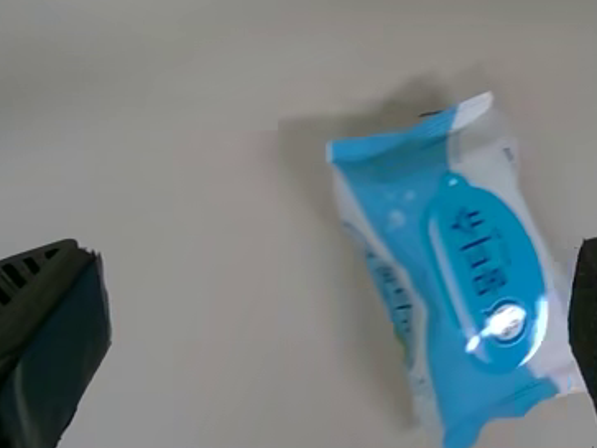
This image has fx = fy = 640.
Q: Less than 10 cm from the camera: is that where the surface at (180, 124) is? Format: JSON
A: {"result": false}
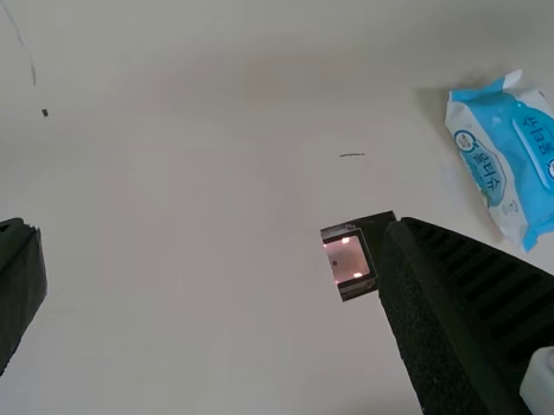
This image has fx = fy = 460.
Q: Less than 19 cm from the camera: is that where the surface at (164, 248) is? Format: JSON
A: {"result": false}
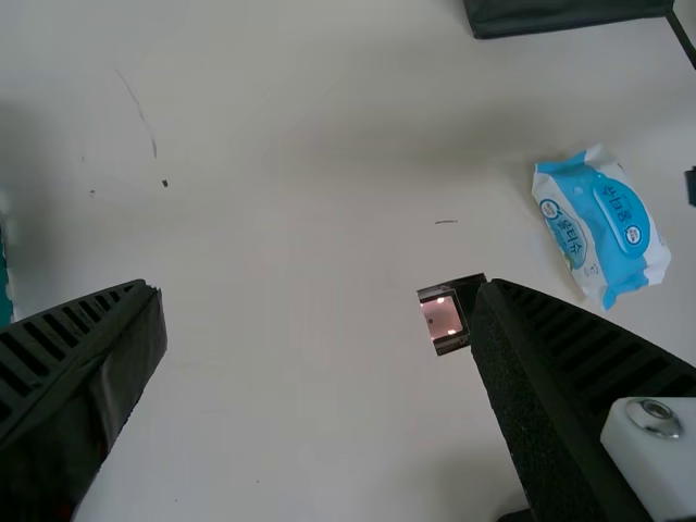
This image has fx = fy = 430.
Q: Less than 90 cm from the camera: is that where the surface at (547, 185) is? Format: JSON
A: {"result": true}
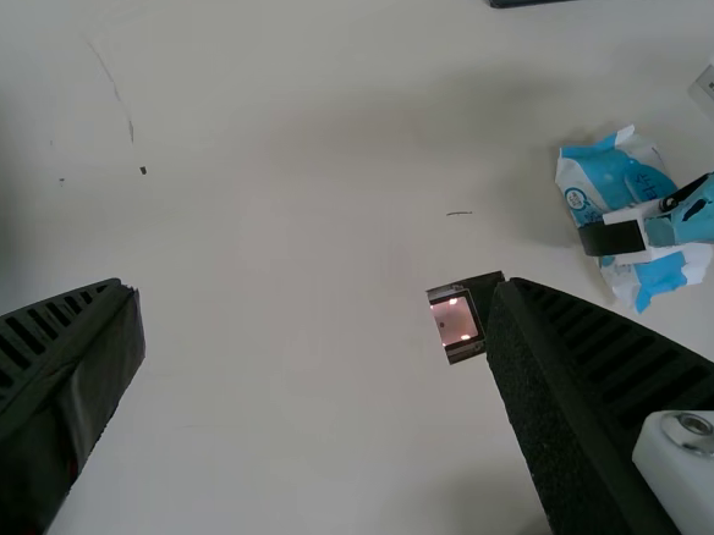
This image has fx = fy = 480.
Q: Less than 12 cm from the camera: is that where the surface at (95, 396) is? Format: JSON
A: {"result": true}
